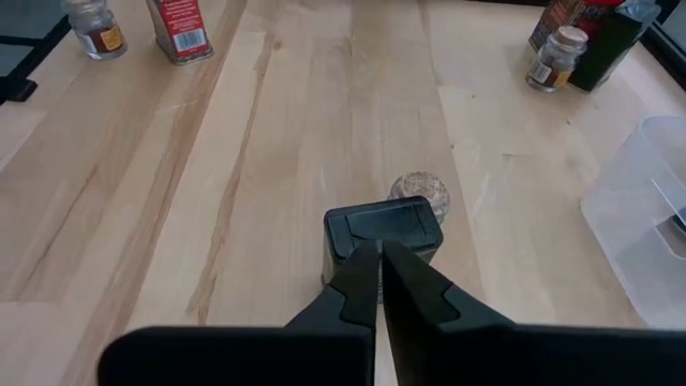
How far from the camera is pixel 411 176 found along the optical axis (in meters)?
0.23

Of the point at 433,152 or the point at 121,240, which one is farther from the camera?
the point at 433,152

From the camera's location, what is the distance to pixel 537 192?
0.30 meters

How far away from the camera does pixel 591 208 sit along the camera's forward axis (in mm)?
285

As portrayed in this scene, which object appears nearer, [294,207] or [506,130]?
[294,207]

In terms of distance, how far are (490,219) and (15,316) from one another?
33.3cm

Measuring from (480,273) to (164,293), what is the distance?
0.721 feet

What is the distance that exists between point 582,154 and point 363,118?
8.48 inches

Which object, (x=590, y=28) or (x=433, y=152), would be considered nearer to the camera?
(x=433, y=152)

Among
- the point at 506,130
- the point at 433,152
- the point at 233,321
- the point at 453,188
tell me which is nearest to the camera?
the point at 233,321

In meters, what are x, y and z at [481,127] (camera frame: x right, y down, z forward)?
(0.137, -0.067, 0.348)

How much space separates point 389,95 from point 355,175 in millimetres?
117

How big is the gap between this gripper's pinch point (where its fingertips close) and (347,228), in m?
0.06

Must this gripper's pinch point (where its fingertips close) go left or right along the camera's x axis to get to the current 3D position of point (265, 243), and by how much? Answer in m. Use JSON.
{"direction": "left", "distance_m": 0.069}

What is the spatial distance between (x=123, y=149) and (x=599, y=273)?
1.303 feet

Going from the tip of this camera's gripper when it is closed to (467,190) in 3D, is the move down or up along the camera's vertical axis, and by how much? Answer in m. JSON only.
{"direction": "up", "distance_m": 0.022}

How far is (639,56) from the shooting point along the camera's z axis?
451mm

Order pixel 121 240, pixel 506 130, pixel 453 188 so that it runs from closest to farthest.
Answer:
pixel 121 240 → pixel 453 188 → pixel 506 130

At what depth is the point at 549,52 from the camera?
1.206 feet

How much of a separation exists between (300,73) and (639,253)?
33.7cm

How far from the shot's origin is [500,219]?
282 mm

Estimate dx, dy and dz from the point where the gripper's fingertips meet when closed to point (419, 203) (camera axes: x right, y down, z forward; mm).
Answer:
(29, -14, 75)

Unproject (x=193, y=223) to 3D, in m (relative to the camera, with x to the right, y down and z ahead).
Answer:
(-0.114, 0.022, 0.260)

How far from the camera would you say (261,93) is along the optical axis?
0.35 metres

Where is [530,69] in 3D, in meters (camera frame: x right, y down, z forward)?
(0.212, -0.143, 0.396)

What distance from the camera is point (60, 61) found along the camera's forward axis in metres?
0.36

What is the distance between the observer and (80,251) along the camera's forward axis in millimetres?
241
